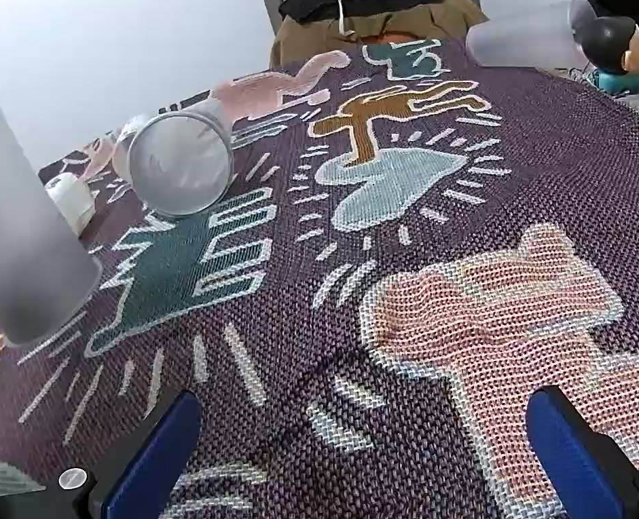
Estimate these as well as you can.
range point (632, 490) to point (50, 167) (meters) = 0.798
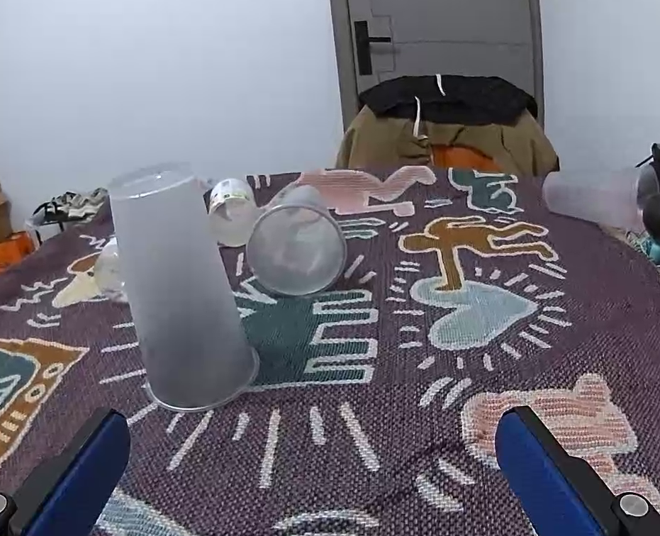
range point (145, 117) to point (363, 384) (meters) = 1.984
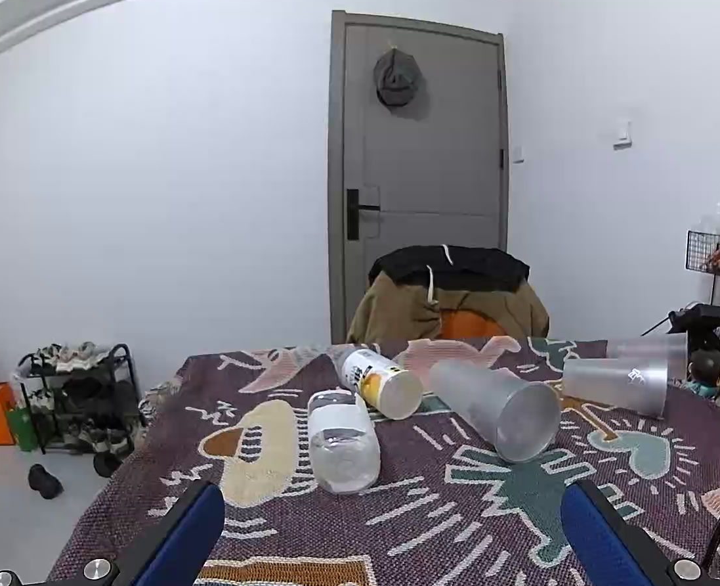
range point (397, 583) to point (443, 396) (meters) = 0.288
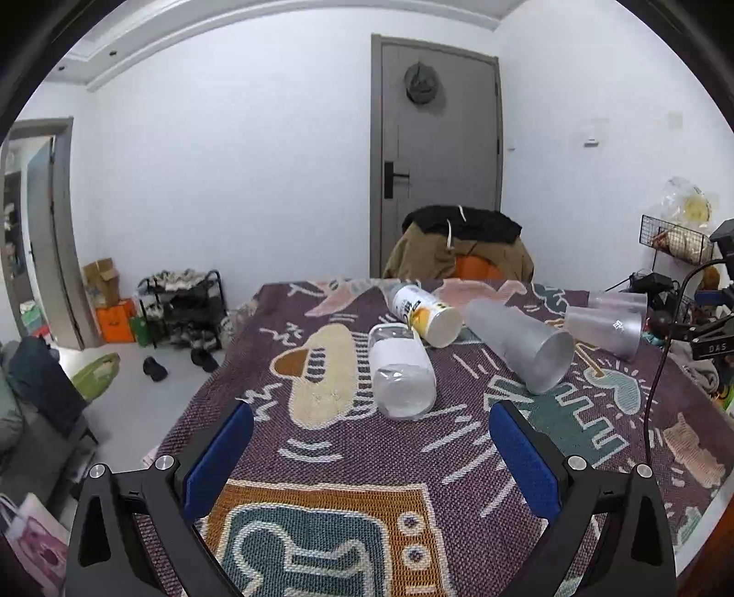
range point (171, 411) to point (216, 316) (meters) = 0.721
